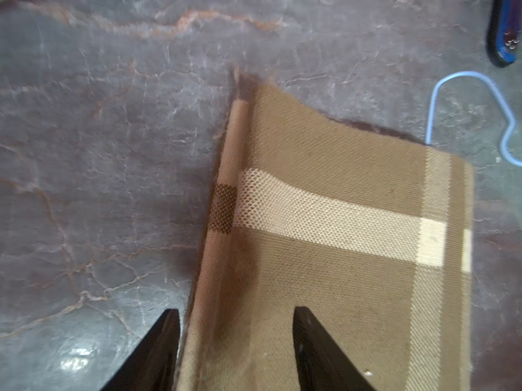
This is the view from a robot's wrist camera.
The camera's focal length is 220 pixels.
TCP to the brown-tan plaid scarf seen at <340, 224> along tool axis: 2.5 in
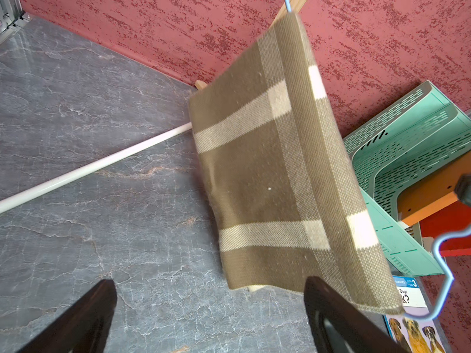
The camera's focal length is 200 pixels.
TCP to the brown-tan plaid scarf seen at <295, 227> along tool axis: 4.5 in
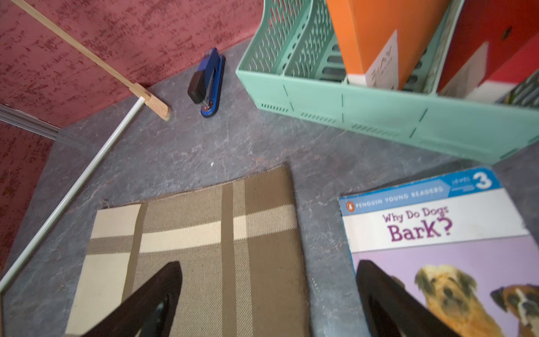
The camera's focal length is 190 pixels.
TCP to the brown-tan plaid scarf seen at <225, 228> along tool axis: 6.4 in
